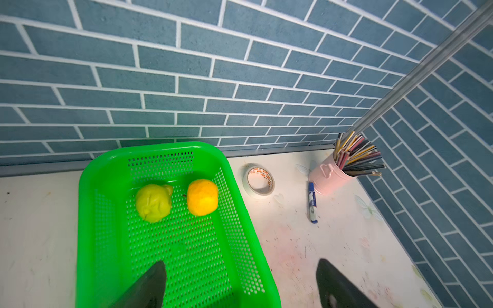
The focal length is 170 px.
(1) Sideways move to line up with the green basket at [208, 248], please.
Solution: Left by 6.7 cm.
(2) How far past the fingertips, in the pointing direction, is the yellow fruit at [202, 194]?
Solution: 23.9 cm.
(3) How far in the gripper's pointing direction does the green basket lie beyond the fingertips?
Solution: 20.5 cm.
(4) To center the gripper on the yellow fruit at [202, 194], go left or right?
Solution: Left.
